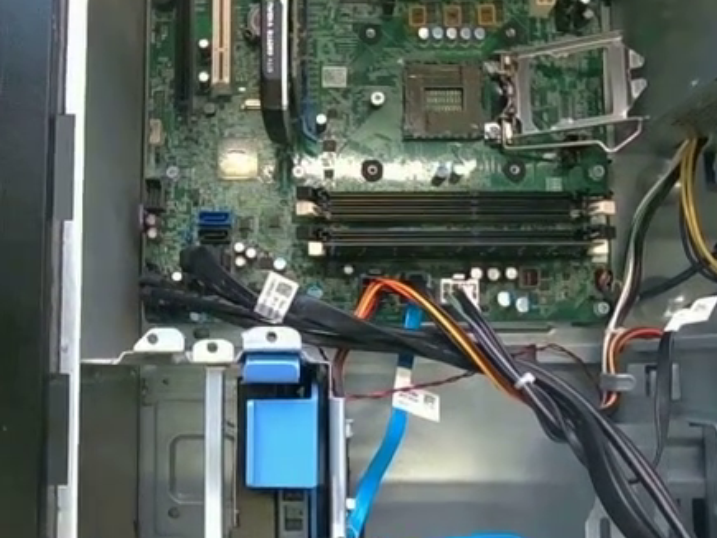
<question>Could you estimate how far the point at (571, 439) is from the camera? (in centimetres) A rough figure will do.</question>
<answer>27</answer>
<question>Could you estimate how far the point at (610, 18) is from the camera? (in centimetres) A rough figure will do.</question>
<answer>37</answer>
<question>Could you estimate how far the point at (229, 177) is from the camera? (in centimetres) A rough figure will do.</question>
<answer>34</answer>
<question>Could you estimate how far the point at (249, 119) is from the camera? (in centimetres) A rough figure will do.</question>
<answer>35</answer>
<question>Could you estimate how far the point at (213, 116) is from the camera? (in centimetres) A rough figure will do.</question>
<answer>35</answer>
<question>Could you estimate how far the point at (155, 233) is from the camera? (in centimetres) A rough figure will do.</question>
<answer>33</answer>
